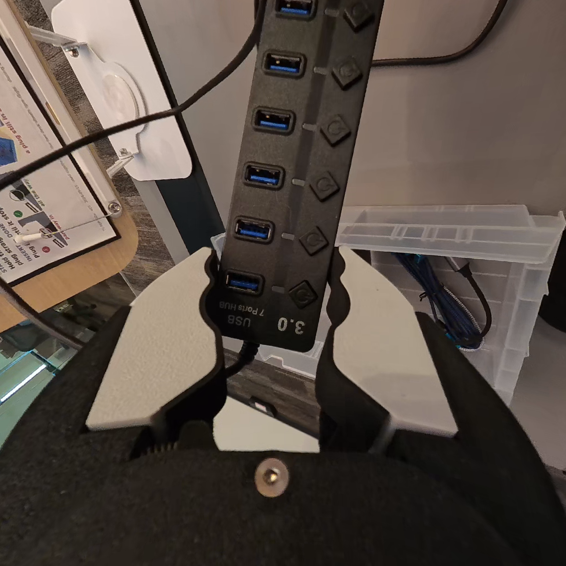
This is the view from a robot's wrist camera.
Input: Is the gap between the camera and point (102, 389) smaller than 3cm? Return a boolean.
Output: false
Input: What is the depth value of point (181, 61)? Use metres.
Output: Estimated at 0.32m.
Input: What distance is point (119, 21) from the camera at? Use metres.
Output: Maybe 0.32m.
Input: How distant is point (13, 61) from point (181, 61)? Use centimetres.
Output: Just about 15cm.
